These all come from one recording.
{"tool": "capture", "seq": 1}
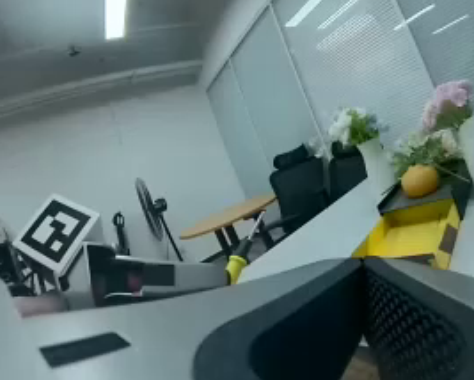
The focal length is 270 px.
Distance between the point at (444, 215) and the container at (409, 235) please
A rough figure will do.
0.1 meters
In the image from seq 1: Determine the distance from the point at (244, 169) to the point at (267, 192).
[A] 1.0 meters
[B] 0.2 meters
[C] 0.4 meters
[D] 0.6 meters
D
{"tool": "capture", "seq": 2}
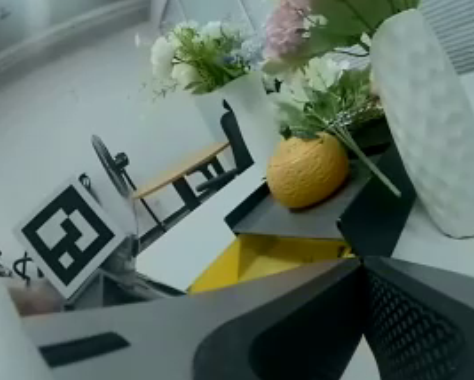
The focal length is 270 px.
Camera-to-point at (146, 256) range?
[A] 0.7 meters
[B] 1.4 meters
A
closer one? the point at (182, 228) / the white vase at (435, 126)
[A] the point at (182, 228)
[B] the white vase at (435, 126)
B
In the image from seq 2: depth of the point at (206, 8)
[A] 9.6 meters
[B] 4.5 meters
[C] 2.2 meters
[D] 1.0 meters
C
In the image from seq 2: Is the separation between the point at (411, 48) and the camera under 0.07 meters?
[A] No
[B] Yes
A
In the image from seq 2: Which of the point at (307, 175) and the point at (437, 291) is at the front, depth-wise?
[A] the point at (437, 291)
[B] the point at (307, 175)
A
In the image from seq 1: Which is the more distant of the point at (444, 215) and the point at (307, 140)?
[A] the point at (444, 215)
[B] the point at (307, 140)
B
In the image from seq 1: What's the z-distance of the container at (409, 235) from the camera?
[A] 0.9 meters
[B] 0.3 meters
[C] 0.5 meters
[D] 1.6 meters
C
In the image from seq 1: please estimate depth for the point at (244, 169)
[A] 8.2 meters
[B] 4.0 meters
B
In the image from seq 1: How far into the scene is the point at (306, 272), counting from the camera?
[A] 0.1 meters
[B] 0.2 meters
A
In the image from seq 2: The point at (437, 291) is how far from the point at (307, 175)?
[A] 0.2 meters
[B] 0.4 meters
A
